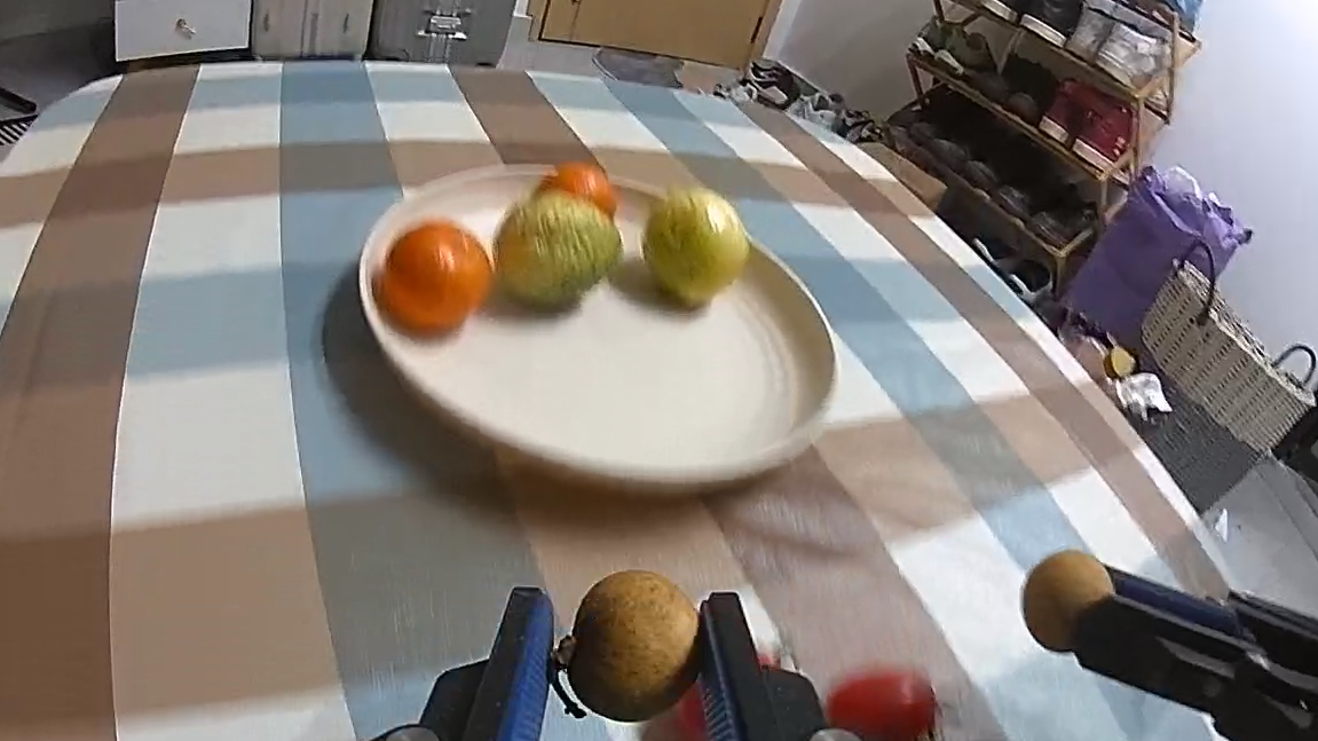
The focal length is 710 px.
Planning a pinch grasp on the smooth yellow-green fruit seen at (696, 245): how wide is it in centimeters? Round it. 5
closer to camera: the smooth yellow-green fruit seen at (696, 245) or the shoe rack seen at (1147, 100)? smooth yellow-green fruit
